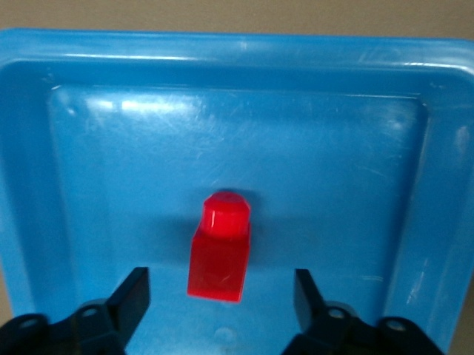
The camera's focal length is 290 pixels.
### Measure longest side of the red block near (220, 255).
That's around 6.1 cm.

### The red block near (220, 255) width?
Around 3.1 cm, I'd say.

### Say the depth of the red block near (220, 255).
Estimated at 15.3 cm.

